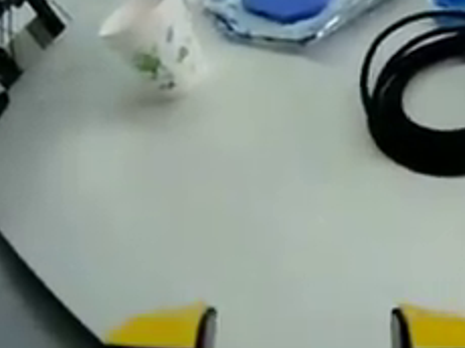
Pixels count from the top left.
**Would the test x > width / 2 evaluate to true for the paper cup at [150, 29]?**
no

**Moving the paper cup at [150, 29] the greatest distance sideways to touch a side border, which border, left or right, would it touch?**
right

